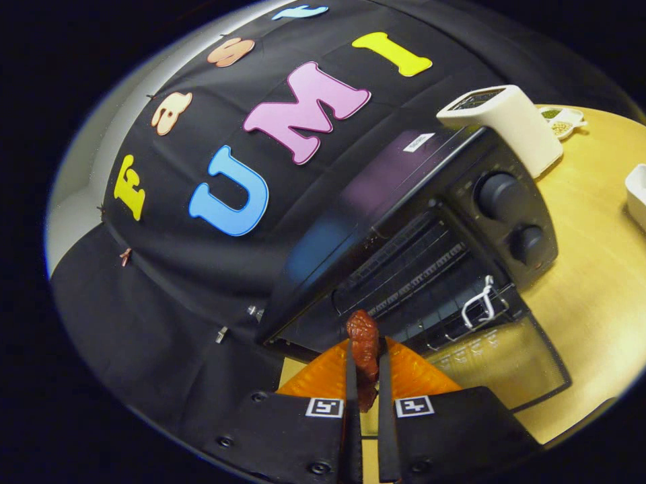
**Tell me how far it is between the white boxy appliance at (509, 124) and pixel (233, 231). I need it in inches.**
34.1 inches.

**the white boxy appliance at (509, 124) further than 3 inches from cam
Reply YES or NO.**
YES.

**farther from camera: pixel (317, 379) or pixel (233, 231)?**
Pixel (233, 231).

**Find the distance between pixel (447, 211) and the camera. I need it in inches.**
4.9 inches.

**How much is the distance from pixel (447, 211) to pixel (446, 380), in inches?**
4.6 inches.

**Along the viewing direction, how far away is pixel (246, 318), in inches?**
38.0 inches.

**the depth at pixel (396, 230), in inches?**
5.4 inches.

